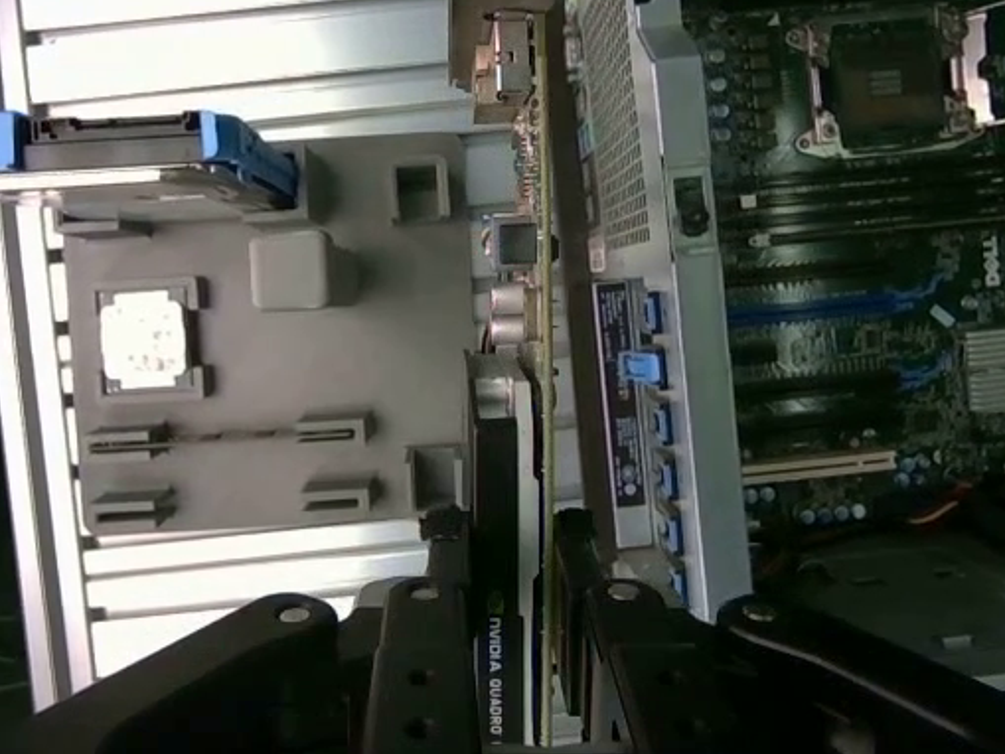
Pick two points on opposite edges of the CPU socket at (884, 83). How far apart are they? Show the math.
Physical span ≈ 8.4 cm
Edge pixels: (811, 90), (970, 76)
Apparent span = √((970 - 811)² + (90 - 76)²) = 160 px
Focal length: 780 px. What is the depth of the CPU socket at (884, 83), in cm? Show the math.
Depth = focal length · physical span / apparent span = 780 · 8.4 / 160 = 41.0 cm
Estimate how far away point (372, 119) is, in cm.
42.8
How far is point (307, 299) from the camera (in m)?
0.28
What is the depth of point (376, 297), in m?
0.42
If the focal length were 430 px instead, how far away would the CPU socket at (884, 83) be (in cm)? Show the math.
Depth = focal length · physical span / apparent span = 430 · 8.4 / 160 = 22.6 cm
